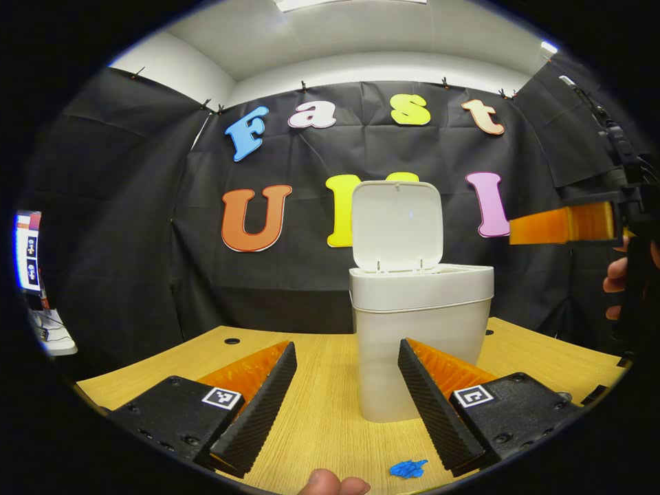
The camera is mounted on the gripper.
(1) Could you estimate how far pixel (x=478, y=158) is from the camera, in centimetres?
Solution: ~68.9cm
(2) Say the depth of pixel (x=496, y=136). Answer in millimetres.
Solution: ~656mm
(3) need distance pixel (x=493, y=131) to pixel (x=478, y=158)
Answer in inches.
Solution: ~9.3in
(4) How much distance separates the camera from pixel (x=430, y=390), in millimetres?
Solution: ~75mm
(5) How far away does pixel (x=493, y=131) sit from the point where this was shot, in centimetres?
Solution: ~66.9cm
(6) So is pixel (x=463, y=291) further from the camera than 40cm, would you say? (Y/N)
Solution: N
